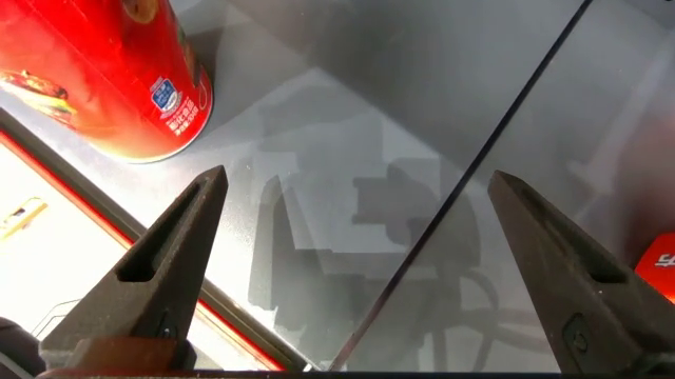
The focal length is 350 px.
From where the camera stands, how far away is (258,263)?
0.563 ft

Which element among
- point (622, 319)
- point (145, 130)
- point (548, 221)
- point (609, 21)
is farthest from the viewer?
point (609, 21)

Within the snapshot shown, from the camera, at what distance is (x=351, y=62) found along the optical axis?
187 mm

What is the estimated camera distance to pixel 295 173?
0.587ft

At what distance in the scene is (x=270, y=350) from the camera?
16.6 cm

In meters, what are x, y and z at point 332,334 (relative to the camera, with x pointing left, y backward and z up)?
(0.001, -0.167, -0.071)

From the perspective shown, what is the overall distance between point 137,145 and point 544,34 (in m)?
0.23

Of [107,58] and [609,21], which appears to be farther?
[609,21]

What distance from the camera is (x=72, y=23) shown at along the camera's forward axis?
0.09 meters

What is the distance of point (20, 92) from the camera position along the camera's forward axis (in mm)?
108

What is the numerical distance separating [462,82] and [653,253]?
0.428 ft

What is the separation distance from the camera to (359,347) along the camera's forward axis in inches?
6.56

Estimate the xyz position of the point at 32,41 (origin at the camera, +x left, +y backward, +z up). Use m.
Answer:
(0.078, -0.088, 0.038)

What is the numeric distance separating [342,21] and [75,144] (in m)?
0.16

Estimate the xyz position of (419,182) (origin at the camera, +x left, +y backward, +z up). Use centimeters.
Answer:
(-4.4, -17.9, 0.3)

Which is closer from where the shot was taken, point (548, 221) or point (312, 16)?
point (548, 221)

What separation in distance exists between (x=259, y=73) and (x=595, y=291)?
0.17 metres

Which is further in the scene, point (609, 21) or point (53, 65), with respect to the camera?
point (609, 21)

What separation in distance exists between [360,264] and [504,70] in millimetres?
135

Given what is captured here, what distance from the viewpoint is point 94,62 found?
10.4cm

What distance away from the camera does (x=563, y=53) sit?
0.643 ft

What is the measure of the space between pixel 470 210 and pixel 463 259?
2.6 cm

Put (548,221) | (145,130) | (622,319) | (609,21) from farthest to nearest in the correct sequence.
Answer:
1. (609,21)
2. (145,130)
3. (548,221)
4. (622,319)
